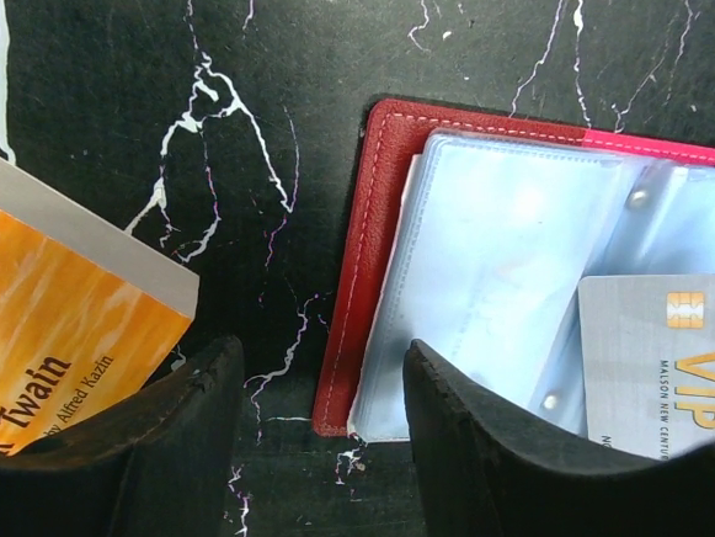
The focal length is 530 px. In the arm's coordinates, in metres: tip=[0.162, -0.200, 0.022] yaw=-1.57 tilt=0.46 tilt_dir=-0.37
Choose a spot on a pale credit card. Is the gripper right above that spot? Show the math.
Pale credit card: pixel (698, 341)
Where the gripper would land: (315, 333)
Error right in the image ≈ 0.102 m
Error up in the image ≈ 0.004 m
Image right, in the arm's axes = (cos(yaw), sin(yaw)) = (cos(-1.57), sin(-1.57)) = (0.001, -1.000)
Image up, in the arm's axes = (-sin(yaw), cos(yaw)) = (1.000, 0.001)
Move = error right × image right + error up × image up = 0.102 × (0.001, -1.000) + 0.004 × (1.000, 0.001) = (0.004, -0.102) m
Goal = tip + move = (0.162, -0.200) + (0.004, -0.102) = (0.166, -0.302) m
Length of the move = √(0.004² + (-0.102)²) = 0.102 m
Lined up (within 0.02 m)? 0.102 ≥ 0.02, so no
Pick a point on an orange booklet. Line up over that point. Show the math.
Orange booklet: pixel (6, 314)
Where the gripper would land: (315, 333)
Error right in the image ≈ -0.072 m
Error up in the image ≈ 0.025 m
Image right, in the arm's axes = (cos(yaw), sin(yaw)) = (cos(-1.57), sin(-1.57)) = (0.001, -1.000)
Image up, in the arm's axes = (-sin(yaw), cos(yaw)) = (1.000, 0.001)
Move = error right × image right + error up × image up = -0.072 × (0.001, -1.000) + 0.025 × (1.000, 0.001) = (0.025, 0.072) m
Goal = tip + move = (0.162, -0.200) + (0.025, 0.072) = (0.187, -0.128) m
Length of the move = √(0.025² + 0.072²) = 0.076 m
Already lined up (within 0.02 m)? 0.076 ≥ 0.02, so no
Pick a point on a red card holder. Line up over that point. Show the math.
Red card holder: pixel (401, 121)
Where the gripper would land: (315, 333)
Error right in the image ≈ 0.021 m
Error up in the image ≈ 0.060 m
Image right, in the arm's axes = (cos(yaw), sin(yaw)) = (cos(-1.57), sin(-1.57)) = (0.001, -1.000)
Image up, in the arm's axes = (-sin(yaw), cos(yaw)) = (1.000, 0.001)
Move = error right × image right + error up × image up = 0.021 × (0.001, -1.000) + 0.060 × (1.000, 0.001) = (0.060, -0.021) m
Goal = tip + move = (0.162, -0.200) + (0.060, -0.021) = (0.222, -0.221) m
Length of the move = √(0.060² + (-0.021)²) = 0.064 m
Already lined up (within 0.02 m)? 0.064 ≥ 0.02, so no
